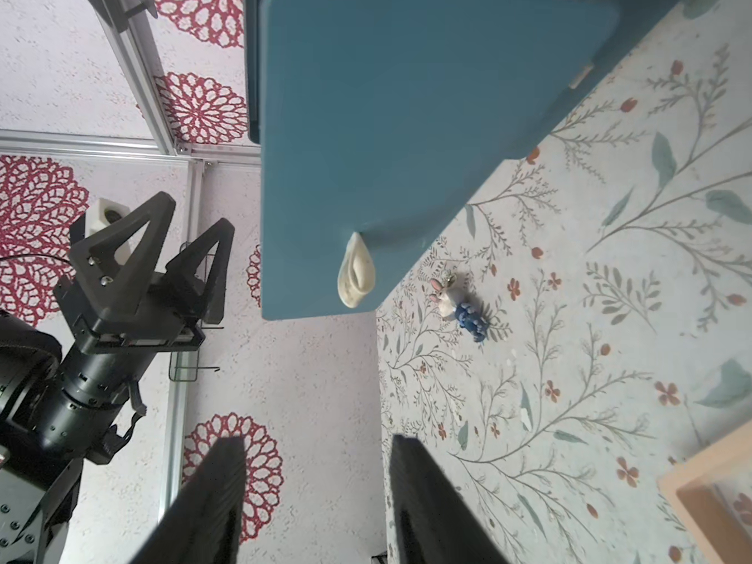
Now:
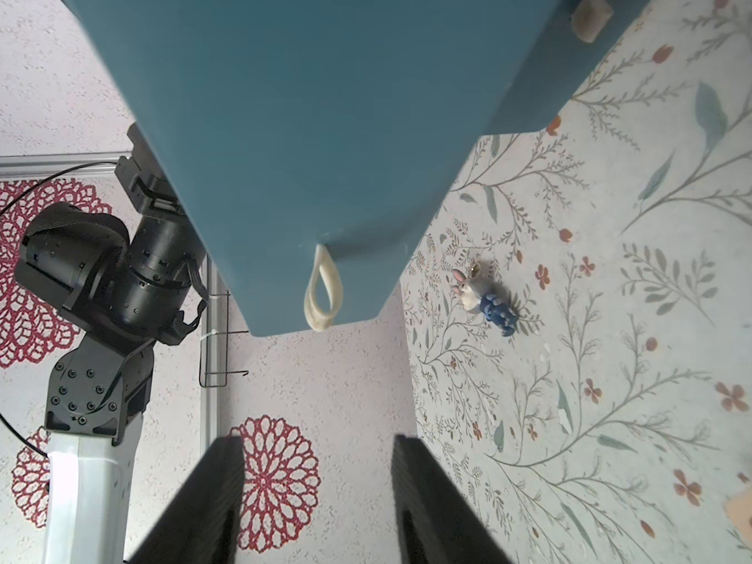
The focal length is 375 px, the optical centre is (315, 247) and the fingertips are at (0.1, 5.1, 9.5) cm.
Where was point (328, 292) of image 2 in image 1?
[357, 275]
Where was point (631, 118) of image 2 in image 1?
[600, 156]
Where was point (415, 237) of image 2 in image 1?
[433, 235]
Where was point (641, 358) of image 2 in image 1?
[596, 362]
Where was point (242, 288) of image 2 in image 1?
[275, 268]
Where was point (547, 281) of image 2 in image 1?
[518, 293]
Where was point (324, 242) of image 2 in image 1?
[360, 231]
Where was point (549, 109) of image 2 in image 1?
[531, 141]
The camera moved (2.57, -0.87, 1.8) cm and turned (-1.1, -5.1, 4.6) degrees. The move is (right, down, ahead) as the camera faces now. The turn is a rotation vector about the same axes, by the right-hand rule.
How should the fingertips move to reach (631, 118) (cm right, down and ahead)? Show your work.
Match in image 1: (600, 156)
Lens distortion: small
Without the rotation = (600, 156) rotated by (1.1, 5.1, -4.6) degrees = (649, 115)
Parallax in x = 649 - 631 = 18 px
Pixels from centre = 649 - 315 = 334 px
Depth = (focal length · move right - pixels from centre · move ahead) / parallax = (375 · 2.57 - 334 · 1.8) / 18 = (963.75 - 601.2) / 18 = 362.55 / 18 = 20.1 cm
Right of the camera ≈ 17.0 cm
Down from the camera ≈ -6.5 cm
From the fingertips = (right, down, depth) - fingertips = (17.0, -6.5, 20.1) - (0.1, 5.1, 9.5) = (16.9, -11.6, 10.6) cm
Between the fingers? no
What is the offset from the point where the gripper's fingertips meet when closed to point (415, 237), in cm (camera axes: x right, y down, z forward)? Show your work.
Match in image 1: (433, 235)
Lens distortion: small
Without the rotation = (433, 235) rotated by (1.1, 5.1, -4.6) degrees = (469, 216)
Parallax in x = 469 - 415 = 54 px
Pixels from centre = 469 - 315 = 154 px
Depth = (focal length · move right - pixels from centre · move ahead) / parallax = (375 · 2.57 - 154 · 1.8) / 54 = (963.75 - 277.2) / 54 = 686.55 / 54 = 12.7 cm
Right of the camera = (x - centre x) · depth / focal length = (415 - 315) · 12.7 / 375 = 3.4 cm
Down from the camera = (y - centre y) · depth / focal length = (237 - 247) · 12.7 / 375 = -0.3 cm
From the fingertips = (right, down, depth) - fingertips = (3.4, -0.3, 12.7) - (0.1, 5.1, 9.5) = (3.3, -5.4, 3.2) cm
Between the fingers? no
